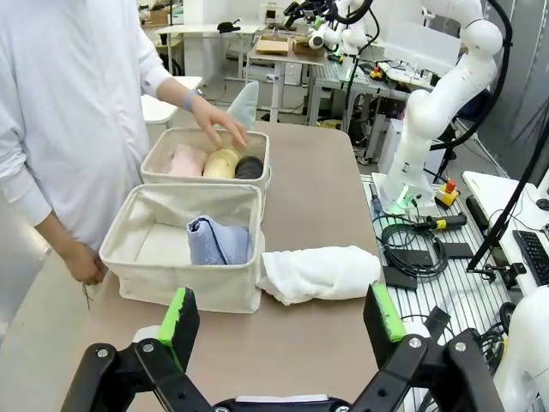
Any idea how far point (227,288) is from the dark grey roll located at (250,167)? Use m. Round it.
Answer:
about 0.34 m
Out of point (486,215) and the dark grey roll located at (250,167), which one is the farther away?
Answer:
point (486,215)
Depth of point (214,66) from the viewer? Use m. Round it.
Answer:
about 3.76 m
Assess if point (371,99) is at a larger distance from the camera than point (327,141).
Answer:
yes
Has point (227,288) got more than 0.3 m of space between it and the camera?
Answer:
yes
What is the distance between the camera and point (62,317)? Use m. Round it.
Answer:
about 1.32 m
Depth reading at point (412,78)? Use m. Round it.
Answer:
about 2.09 m
